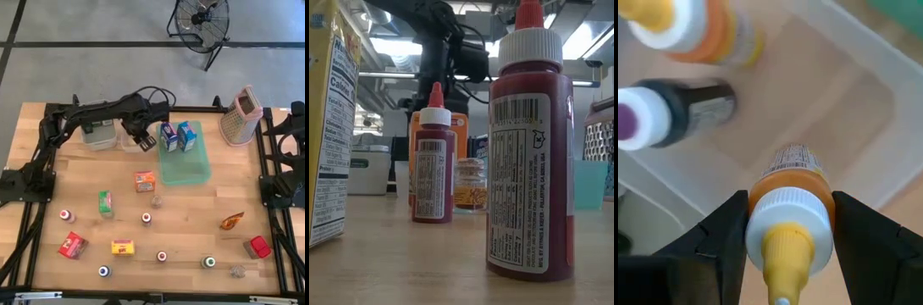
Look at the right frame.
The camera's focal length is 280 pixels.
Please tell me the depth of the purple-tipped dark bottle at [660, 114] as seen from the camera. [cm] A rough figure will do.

12

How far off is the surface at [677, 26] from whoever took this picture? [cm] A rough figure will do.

10

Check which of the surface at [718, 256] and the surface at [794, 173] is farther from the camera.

surface at [794, 173]

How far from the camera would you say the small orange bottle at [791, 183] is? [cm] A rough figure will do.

10

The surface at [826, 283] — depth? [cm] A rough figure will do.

23

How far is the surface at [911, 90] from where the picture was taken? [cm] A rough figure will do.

18

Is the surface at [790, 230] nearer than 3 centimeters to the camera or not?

No

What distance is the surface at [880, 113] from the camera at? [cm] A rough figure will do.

18

